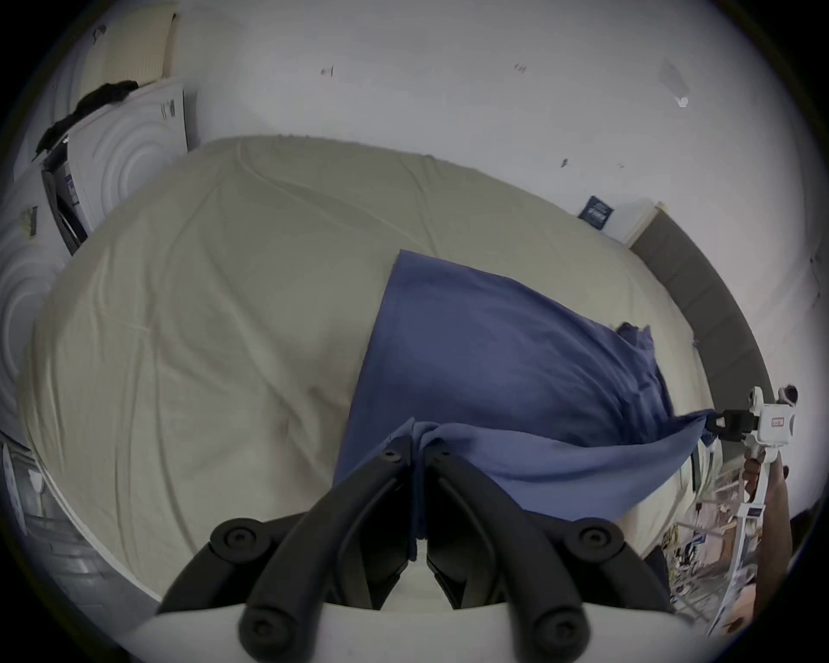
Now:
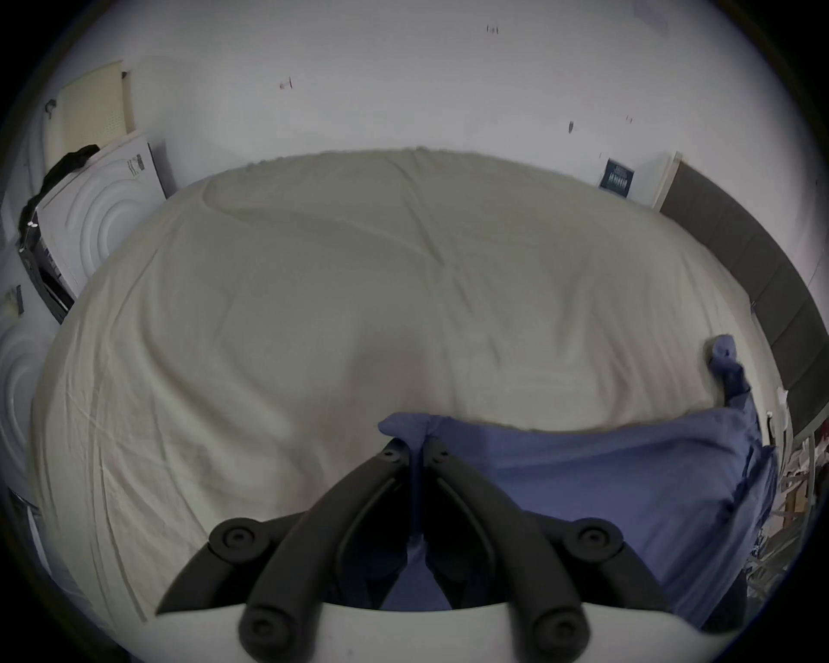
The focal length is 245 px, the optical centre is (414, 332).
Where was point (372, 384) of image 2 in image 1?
[395, 318]
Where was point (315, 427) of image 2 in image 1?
[364, 334]
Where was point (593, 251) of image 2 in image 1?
[541, 270]
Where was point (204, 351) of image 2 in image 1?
[281, 285]
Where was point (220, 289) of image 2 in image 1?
[286, 246]
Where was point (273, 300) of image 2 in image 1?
[332, 262]
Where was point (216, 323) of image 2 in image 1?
[288, 269]
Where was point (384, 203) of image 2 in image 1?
[402, 208]
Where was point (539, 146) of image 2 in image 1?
[532, 174]
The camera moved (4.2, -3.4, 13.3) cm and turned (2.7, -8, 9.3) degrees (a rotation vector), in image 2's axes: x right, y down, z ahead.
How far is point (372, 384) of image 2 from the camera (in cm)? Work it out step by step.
In image 1: (395, 318)
Lens distortion: small
Without the rotation = (395, 318) rotated by (-2.7, 8, -9.3) degrees = (428, 330)
Disparity in x = 428 - 372 = 56 px
Pixels from centre = 428 - 414 = 14 px
Depth = (focal length * move right - pixels from centre * move ahead) / disparity = (245 * 4.2 - 14 * 13.3) / 56 = (1029 - 186.2) / 56 = 842.8 / 56 = 15.0 cm
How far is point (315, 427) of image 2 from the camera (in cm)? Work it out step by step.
In image 1: (364, 334)
Lens distortion: too large to triangulate
Depth: about 12.7 cm
